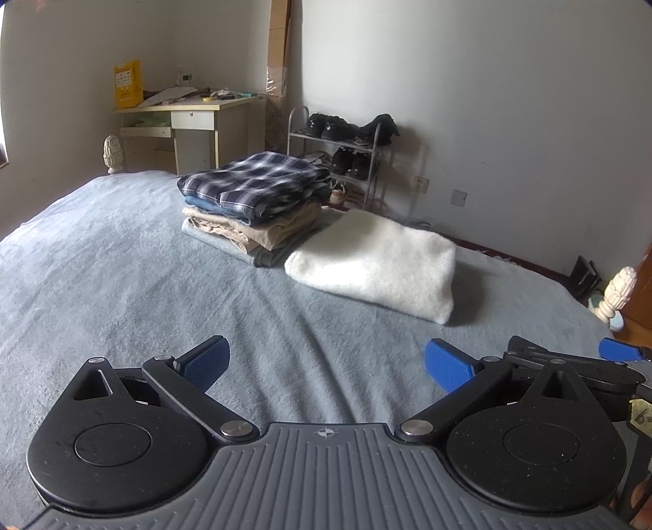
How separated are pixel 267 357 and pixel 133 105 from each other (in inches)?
65.60

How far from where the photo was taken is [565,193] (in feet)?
4.338

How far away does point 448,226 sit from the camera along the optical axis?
1.704m

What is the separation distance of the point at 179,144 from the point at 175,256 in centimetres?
112.2

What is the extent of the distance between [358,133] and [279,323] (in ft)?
4.038

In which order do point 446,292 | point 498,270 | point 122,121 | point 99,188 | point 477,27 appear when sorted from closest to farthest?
point 446,292, point 498,270, point 99,188, point 477,27, point 122,121

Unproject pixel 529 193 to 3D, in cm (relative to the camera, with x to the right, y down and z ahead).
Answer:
(115.1, -41.2, 141.9)

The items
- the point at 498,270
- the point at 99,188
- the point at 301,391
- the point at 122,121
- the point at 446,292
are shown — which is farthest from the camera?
the point at 122,121

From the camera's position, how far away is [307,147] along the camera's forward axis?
1.573 meters

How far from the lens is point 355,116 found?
1513 millimetres

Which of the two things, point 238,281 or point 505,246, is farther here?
point 505,246

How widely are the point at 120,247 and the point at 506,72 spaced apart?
177.5 cm

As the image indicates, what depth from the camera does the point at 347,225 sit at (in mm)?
631

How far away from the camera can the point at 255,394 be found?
1.208ft

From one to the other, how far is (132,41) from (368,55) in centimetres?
141.6

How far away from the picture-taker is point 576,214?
1.351 meters

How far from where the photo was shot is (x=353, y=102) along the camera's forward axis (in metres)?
1.476

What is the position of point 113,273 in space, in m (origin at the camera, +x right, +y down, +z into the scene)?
(-0.433, 0.016, 0.504)

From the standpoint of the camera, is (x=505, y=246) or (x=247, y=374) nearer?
(x=247, y=374)

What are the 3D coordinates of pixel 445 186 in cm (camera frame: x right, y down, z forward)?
(66.3, -45.0, 157.8)

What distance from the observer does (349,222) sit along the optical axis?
64.2cm

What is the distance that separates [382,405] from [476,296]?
1.107 feet

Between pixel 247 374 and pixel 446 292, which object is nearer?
pixel 247 374
